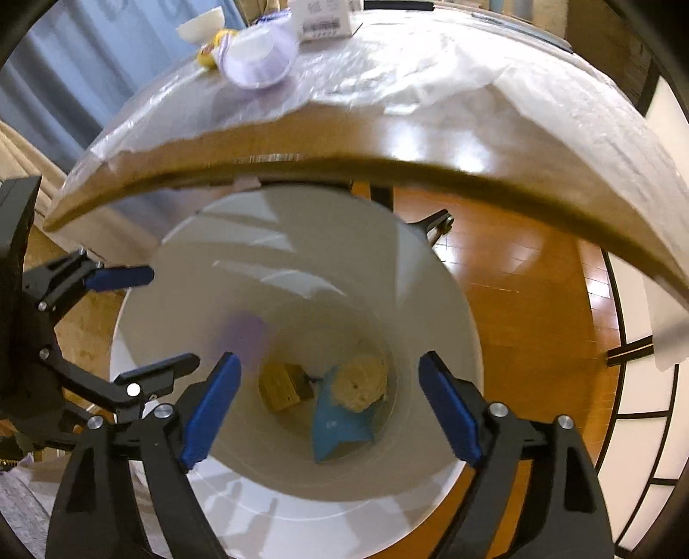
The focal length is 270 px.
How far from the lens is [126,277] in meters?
0.153

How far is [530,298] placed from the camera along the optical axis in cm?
79.1

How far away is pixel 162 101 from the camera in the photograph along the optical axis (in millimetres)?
163

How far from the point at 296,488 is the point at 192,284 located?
0.218m

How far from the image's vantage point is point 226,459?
0.212 m

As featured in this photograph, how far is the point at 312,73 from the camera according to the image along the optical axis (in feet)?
0.358

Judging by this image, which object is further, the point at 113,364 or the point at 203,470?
the point at 203,470

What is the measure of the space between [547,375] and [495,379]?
0.752 feet

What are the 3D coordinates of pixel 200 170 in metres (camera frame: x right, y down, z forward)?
(-0.058, -0.054, 0.099)

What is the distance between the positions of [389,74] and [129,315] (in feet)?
0.819

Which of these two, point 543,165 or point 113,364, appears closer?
point 543,165

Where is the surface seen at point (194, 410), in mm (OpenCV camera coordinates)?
(-45, 39, 71)

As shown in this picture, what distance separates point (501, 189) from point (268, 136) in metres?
0.088

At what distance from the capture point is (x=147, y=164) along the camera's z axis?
0.374 feet

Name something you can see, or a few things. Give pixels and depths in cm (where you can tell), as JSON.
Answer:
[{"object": "white carton", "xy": [323, 16]}, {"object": "wood floor", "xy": [525, 279], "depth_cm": 82.0}]

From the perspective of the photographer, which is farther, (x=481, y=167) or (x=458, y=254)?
(x=458, y=254)

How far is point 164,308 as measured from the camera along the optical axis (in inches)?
8.15

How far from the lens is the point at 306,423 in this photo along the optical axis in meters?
0.304
